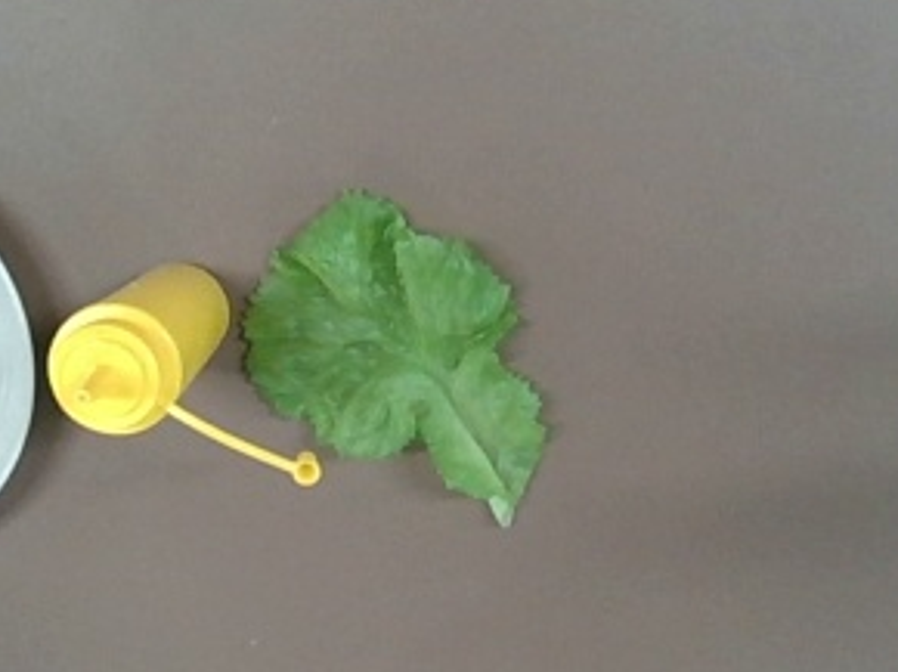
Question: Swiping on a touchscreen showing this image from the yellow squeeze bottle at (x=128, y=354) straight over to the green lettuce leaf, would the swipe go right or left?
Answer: right

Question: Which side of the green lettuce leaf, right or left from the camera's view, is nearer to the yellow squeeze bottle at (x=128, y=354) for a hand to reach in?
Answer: left

